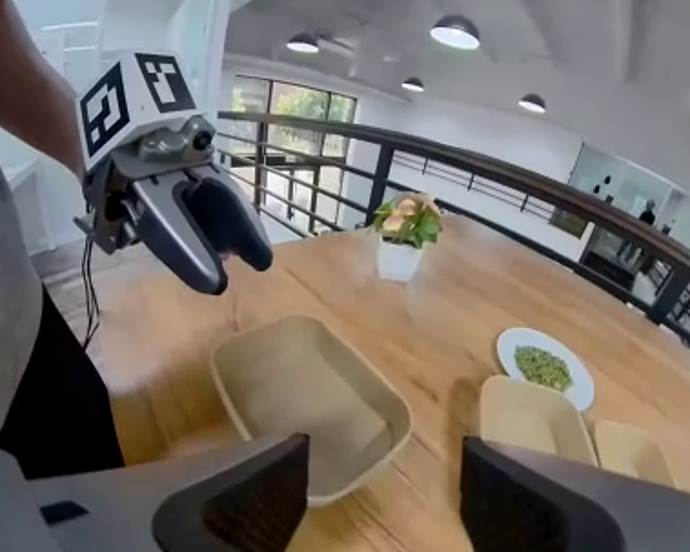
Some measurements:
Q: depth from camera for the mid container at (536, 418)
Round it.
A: 0.2 m
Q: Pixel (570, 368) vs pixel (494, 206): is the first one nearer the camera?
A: yes
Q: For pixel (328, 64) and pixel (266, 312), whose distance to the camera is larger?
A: pixel (328, 64)
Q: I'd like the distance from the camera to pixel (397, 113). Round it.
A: 6.1 m
